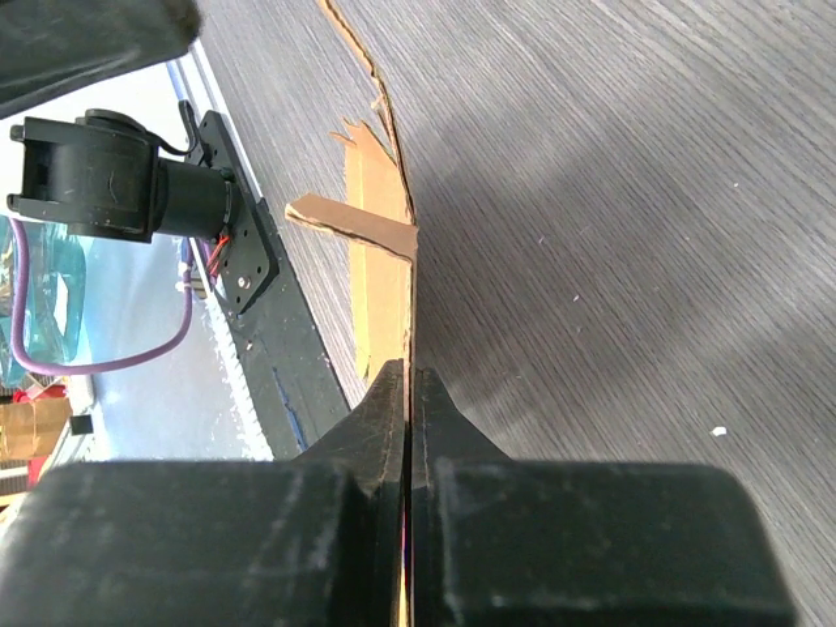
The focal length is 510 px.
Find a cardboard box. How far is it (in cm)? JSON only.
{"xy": [30, 425], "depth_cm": 240.5}
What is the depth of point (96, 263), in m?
0.728
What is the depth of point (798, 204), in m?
0.183
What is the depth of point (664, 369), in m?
0.212
